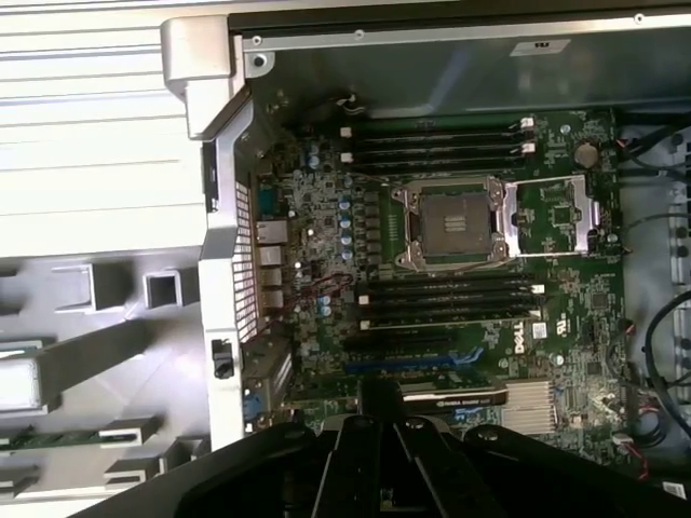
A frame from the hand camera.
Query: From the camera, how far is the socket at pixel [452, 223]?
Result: 35.5 cm
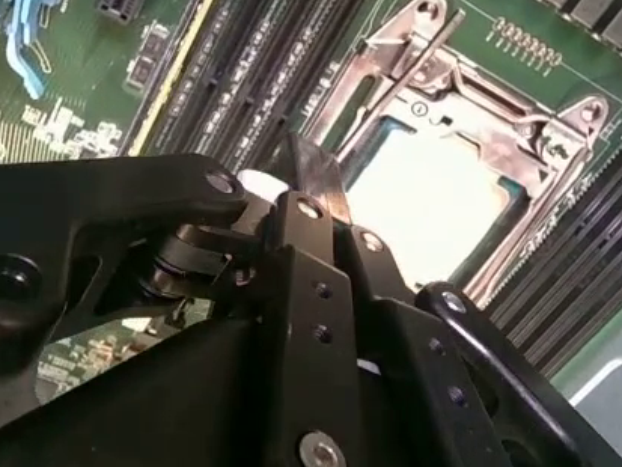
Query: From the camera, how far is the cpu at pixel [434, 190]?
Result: 16.6 cm
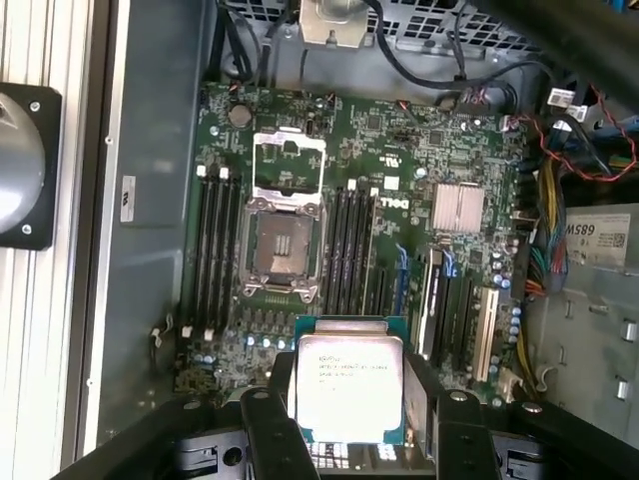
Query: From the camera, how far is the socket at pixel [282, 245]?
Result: 36.7 cm
